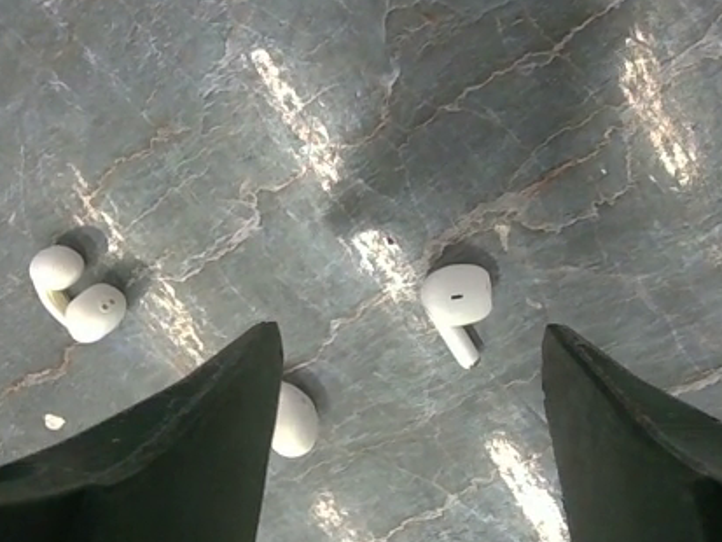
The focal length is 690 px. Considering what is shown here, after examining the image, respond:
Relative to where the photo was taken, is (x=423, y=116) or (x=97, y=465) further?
(x=423, y=116)

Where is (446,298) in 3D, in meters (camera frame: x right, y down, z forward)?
(0.021, 0.007, 0.165)

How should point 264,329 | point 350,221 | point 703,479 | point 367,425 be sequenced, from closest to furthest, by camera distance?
point 703,479, point 264,329, point 350,221, point 367,425

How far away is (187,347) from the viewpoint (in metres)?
0.203

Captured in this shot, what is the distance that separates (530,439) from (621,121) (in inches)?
3.78

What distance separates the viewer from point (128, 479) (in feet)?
0.242

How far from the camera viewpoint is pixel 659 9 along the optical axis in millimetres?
137

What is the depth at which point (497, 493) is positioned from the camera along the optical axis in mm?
209

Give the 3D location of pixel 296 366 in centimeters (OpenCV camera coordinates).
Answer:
(-1.8, 2.7, 20.0)

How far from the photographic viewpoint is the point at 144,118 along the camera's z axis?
0.563 ft

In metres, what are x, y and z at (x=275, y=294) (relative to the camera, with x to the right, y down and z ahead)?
(-0.023, 0.006, 0.189)

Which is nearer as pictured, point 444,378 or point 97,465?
point 97,465

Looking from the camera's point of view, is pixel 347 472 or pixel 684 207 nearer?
pixel 684 207

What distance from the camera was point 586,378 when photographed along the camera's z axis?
10.7cm

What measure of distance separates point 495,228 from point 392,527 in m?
0.111

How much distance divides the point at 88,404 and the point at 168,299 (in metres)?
0.052

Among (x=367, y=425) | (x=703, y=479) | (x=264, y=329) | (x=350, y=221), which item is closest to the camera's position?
(x=703, y=479)

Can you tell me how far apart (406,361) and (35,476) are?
4.94 inches

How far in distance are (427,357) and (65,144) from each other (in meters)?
0.110

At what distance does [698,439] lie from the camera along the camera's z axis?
3.23 inches

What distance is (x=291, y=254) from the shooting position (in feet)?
0.598

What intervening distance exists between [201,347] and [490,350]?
0.083 meters

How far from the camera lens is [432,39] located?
5.87 inches
